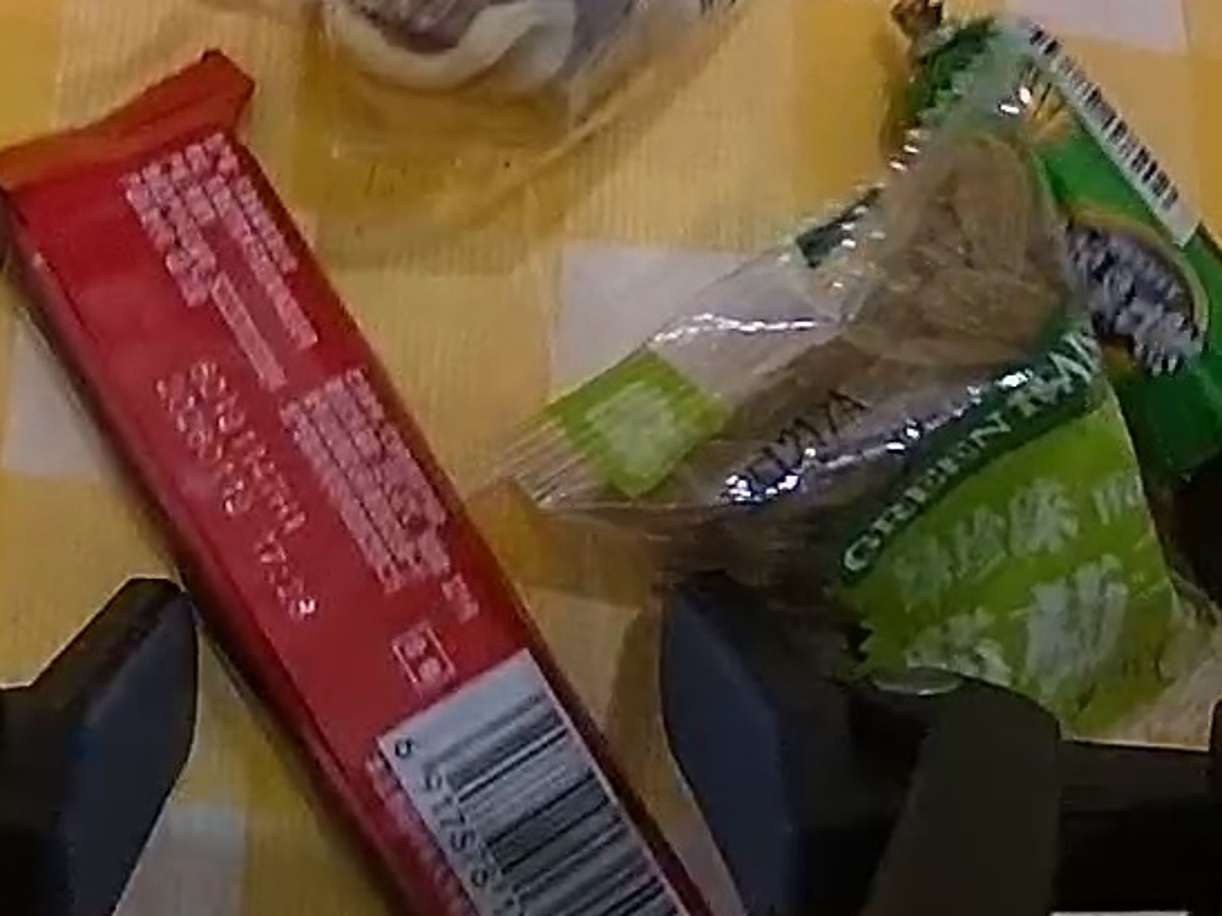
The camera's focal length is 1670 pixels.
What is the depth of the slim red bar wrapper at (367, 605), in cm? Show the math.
Actual span ≈ 2.6 cm
Edges: (244, 676), (481, 541)
Span in the image = √((481 − 244)² + (676 − 541)²) = 273 px
Depth = focal length × actual span ÷ span in the image = 1670 × 2.6 ÷ 273 = 15.9 cm
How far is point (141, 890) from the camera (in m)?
0.154
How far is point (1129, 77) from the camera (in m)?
0.198
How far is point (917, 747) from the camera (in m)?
0.100
